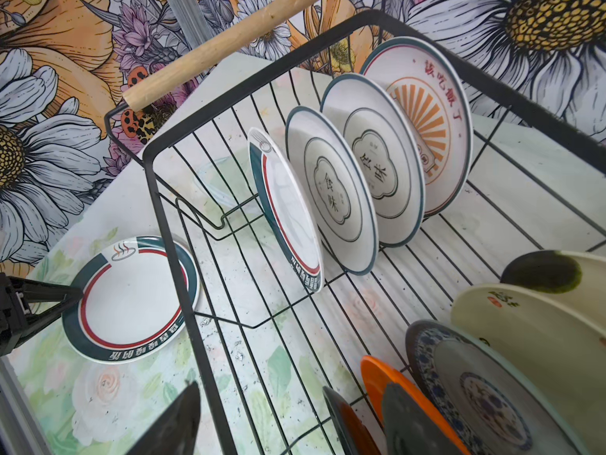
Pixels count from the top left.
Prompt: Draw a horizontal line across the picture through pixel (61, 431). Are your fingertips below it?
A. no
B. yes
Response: A.

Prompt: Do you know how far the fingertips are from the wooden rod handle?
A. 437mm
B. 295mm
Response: B.

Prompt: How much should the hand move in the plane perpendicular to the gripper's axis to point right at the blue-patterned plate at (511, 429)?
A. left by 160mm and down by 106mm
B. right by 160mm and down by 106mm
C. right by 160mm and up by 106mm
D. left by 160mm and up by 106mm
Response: B.

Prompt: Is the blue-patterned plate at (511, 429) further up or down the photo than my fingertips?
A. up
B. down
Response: B.

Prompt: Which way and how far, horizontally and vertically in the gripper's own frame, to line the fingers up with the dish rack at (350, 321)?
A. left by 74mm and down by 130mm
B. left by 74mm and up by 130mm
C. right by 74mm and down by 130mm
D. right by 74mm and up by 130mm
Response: C.

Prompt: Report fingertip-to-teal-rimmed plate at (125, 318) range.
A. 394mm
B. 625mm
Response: A.

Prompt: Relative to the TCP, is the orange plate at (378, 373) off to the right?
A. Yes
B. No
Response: A.

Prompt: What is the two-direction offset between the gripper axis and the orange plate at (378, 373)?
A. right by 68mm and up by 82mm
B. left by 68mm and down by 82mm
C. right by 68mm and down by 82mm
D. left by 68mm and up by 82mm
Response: C.

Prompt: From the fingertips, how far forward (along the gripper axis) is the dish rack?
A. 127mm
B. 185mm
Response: B.

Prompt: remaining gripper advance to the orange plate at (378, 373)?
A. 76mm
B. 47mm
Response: A.

